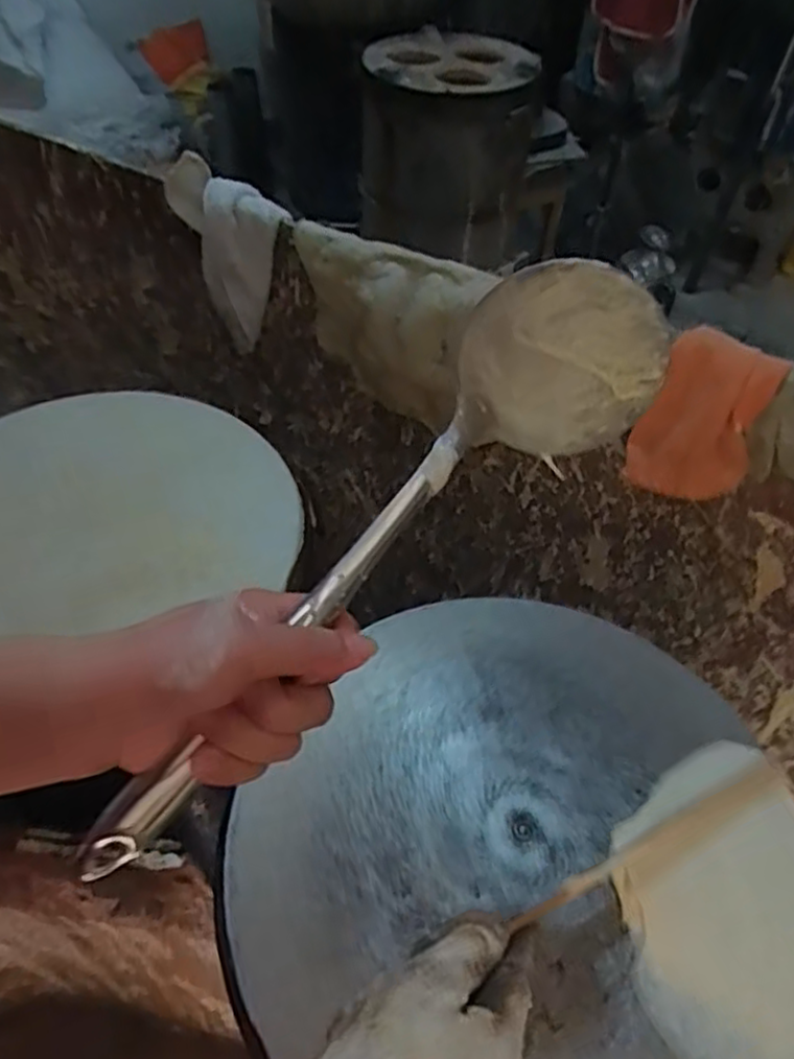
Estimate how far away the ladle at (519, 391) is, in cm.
31.6
